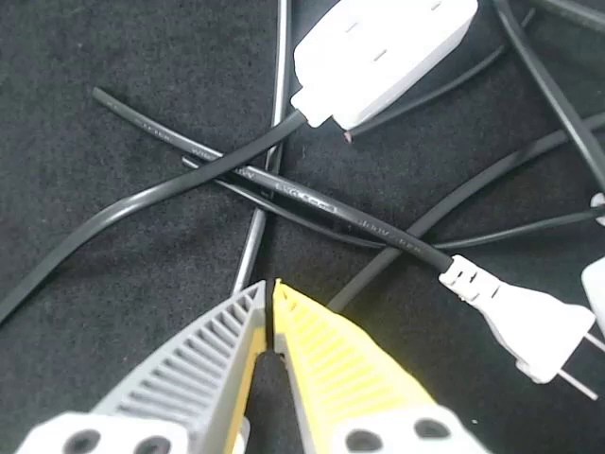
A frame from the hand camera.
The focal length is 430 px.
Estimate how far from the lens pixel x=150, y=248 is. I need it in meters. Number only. 0.141
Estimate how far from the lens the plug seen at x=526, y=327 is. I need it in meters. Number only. 0.110
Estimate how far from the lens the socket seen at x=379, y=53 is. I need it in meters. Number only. 0.120
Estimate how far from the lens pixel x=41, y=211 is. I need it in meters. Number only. 0.146
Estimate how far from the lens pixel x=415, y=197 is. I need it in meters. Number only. 0.136
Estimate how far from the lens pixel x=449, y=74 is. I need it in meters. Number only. 0.138
